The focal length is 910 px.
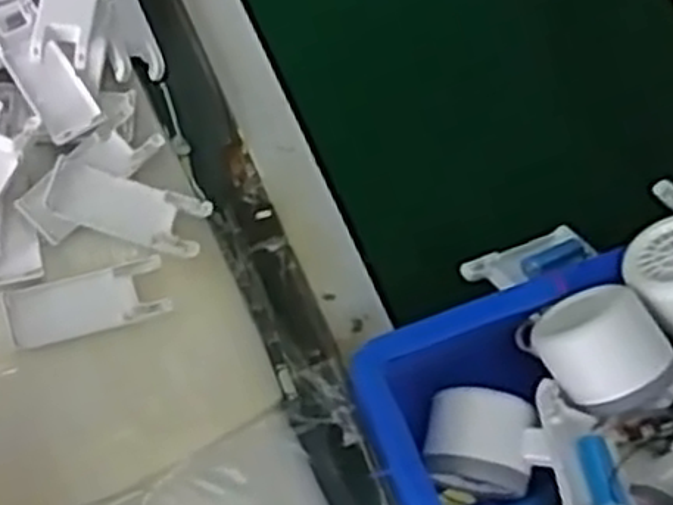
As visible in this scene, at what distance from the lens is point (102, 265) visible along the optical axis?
567 mm

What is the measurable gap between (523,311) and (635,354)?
0.066m

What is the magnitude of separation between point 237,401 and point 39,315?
13.6cm

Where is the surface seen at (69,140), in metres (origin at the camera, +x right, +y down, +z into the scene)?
(-0.174, -0.074, 0.578)

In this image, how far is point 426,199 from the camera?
0.879 meters

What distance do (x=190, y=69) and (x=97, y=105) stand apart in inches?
3.13

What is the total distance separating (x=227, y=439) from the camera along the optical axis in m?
0.566

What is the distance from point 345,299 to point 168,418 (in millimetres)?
145

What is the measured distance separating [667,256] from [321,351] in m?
0.199

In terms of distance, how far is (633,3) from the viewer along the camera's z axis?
0.827 metres

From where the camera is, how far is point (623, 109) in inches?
32.42

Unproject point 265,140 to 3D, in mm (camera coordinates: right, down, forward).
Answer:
(-53, -77, 647)

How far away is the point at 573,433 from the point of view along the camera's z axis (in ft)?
1.777

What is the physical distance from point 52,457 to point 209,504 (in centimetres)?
10.2

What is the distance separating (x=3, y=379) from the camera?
52.7 centimetres

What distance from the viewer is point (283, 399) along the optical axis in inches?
23.02

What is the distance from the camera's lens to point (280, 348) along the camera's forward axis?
23.80 inches

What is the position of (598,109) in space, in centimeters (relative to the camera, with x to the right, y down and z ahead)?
(20.0, -11.4, 83.3)
